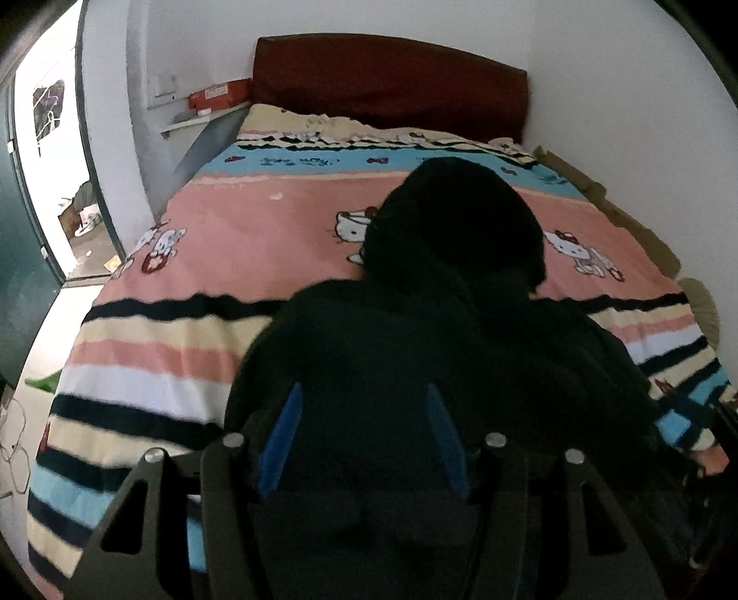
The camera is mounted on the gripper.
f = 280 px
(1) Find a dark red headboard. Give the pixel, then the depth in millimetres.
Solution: 388,77, 1021mm
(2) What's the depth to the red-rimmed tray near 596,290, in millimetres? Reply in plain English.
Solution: I'd need a view that shows the red-rimmed tray, and this one doesn't.
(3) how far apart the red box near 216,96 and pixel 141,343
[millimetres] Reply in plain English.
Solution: About 1225mm apart.
